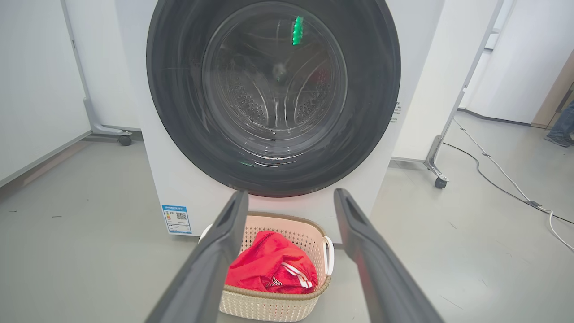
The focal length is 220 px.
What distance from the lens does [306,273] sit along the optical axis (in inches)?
19.31

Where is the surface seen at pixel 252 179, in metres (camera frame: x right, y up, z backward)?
(-0.084, -0.018, -0.508)

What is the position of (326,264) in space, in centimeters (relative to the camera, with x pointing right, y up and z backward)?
(8.2, -20.0, -47.3)

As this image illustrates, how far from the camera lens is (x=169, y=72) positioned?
0.408m

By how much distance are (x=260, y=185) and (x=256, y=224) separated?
126mm

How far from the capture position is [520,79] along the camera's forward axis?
2344 mm

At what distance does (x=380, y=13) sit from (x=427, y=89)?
0.851 metres

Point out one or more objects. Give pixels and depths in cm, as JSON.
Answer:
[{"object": "perforated steel drum", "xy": [274, 98], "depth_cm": 48.8}]

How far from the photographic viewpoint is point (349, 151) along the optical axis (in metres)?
0.469

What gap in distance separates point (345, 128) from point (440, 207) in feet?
2.601

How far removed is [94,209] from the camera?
635mm

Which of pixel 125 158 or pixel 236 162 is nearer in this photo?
pixel 236 162

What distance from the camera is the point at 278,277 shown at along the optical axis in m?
0.482

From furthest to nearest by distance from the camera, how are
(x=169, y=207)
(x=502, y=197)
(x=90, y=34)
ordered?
1. (x=502, y=197)
2. (x=90, y=34)
3. (x=169, y=207)

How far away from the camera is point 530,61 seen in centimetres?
224.6

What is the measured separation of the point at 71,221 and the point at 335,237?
752 millimetres

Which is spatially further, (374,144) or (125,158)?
(125,158)

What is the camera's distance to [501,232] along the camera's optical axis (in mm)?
882
